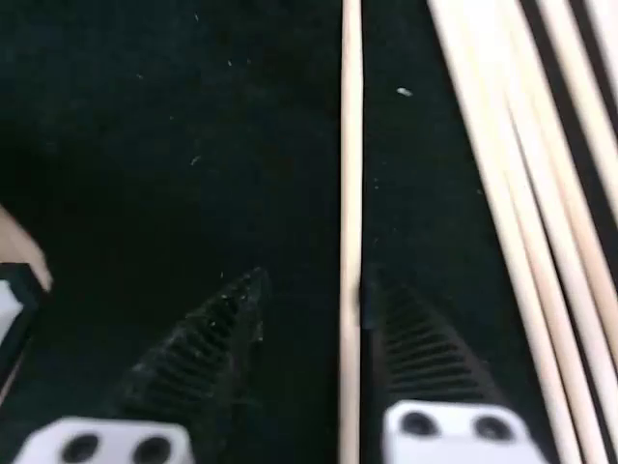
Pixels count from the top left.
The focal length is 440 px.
Which one is closer up, point 405,82 or point 198,374? Of point 405,82 and point 198,374, the camera is closer to point 198,374.
Point 455,257 and point 101,81: distance? Point 455,257 and point 101,81 are 0.113 m apart.
Can you tell how far point 525,106 is from the camera? The distance from the camera to point 525,106 is 0.123 m.
For the log: distance between point 198,374 and point 530,14? The vector from point 198,374 to point 530,14 has a length of 0.126 m.
Checking: how far is point 455,257 from my camera right now? Point 455,257 is at a depth of 0.128 m.
